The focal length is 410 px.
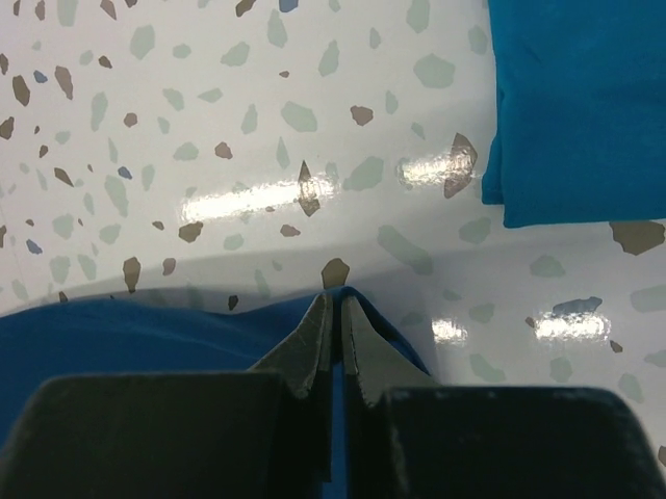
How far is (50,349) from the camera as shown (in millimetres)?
301

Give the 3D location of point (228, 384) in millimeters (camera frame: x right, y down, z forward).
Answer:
(-9, 11, 34)

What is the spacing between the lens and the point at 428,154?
0.181 meters

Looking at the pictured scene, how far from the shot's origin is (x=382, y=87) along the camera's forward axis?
18.2 cm

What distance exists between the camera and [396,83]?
0.179 m

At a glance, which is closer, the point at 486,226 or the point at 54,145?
the point at 486,226

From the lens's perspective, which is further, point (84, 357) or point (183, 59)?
point (84, 357)

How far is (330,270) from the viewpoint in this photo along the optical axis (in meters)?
0.210

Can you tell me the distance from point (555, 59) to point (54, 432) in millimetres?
164

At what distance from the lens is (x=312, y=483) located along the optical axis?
7.1 cm

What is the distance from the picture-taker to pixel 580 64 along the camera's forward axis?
135 millimetres

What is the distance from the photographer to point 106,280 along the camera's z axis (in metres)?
0.269

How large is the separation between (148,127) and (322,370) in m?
0.207

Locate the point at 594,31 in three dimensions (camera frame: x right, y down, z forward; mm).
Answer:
(83, -74, 132)

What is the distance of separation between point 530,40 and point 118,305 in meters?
0.270

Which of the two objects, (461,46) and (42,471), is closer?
(42,471)

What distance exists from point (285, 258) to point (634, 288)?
6.23 inches
